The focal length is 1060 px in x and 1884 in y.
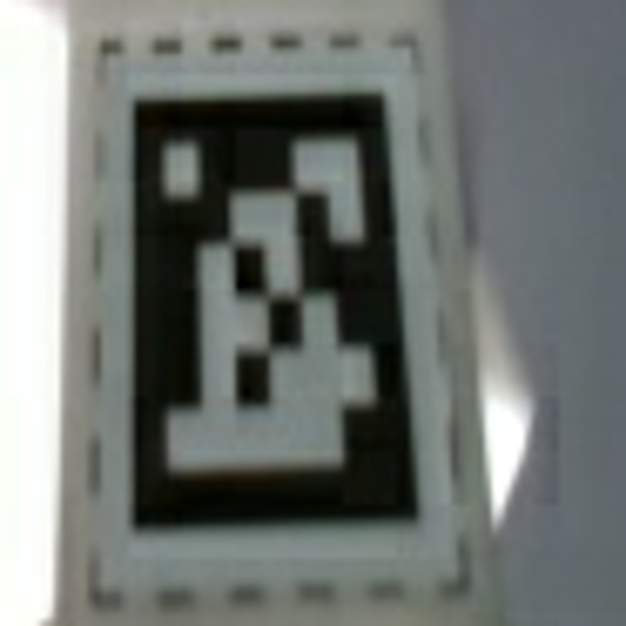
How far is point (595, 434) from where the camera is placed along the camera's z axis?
21.6cm

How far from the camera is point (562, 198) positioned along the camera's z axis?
0.199 m

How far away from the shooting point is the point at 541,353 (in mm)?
209

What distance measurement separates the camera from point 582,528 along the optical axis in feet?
0.730

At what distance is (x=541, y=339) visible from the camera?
0.208m

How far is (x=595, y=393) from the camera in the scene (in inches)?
8.39

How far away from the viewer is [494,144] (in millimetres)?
194

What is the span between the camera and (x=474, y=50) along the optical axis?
0.619 feet

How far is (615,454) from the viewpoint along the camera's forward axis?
0.218 meters
